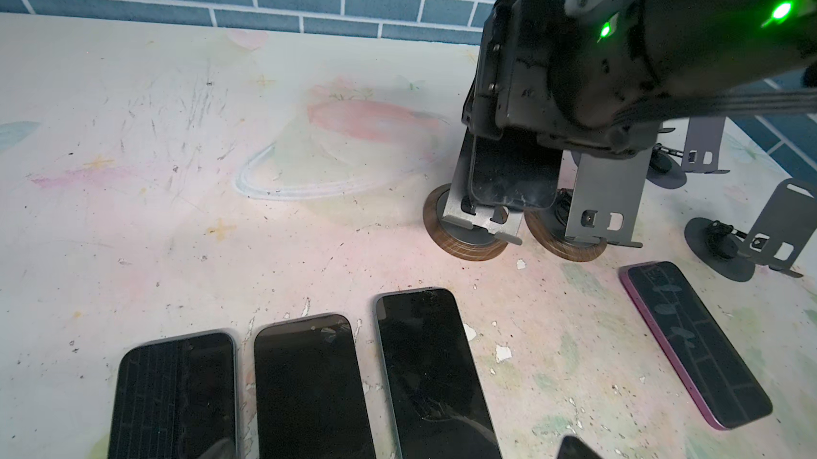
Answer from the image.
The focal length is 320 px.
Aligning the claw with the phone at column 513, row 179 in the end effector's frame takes 89 millimeters right and 34 millimeters up.
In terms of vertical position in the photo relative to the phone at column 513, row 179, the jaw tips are further down.
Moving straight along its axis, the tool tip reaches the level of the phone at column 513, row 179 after 173 millimeters.
